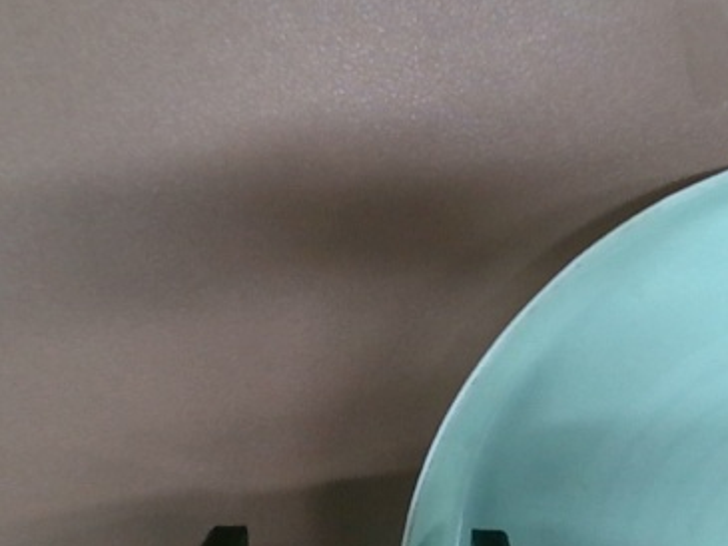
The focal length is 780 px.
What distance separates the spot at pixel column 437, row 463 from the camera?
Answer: about 15.4 centimetres
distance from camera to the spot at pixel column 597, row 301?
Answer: about 15.0 centimetres
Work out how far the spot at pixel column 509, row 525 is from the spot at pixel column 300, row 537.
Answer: about 4.7 centimetres
